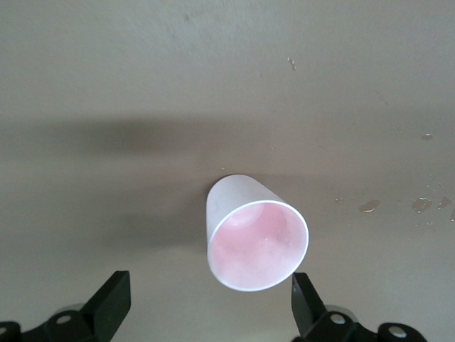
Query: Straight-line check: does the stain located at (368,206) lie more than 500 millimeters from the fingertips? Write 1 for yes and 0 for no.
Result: 0
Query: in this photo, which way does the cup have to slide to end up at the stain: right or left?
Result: right
